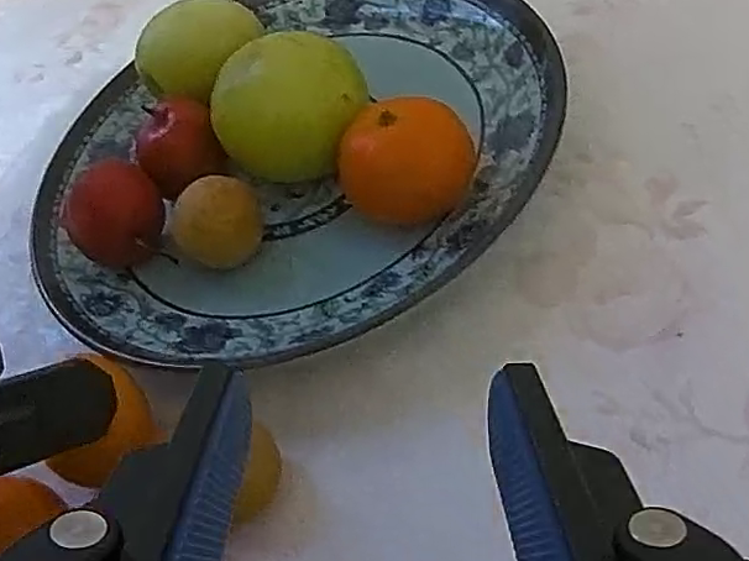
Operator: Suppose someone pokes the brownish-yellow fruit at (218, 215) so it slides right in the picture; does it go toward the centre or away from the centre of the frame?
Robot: toward the centre
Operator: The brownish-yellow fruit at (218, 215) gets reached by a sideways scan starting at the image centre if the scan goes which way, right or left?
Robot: left
